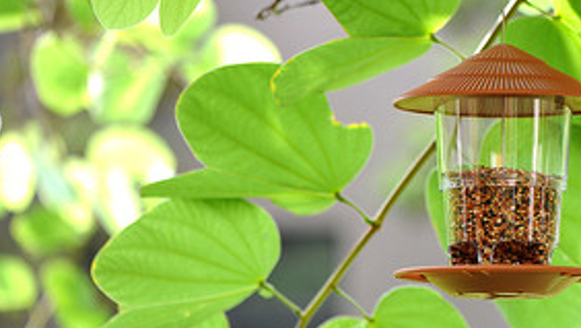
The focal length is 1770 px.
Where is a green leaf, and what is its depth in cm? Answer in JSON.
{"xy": [264, 139], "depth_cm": 140.8}
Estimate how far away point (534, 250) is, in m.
1.516
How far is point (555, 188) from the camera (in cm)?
149.1
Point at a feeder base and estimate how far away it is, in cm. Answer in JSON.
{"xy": [501, 279], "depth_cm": 136.2}
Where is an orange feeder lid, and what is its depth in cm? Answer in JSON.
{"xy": [501, 83], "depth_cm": 132.8}
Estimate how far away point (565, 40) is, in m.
1.461
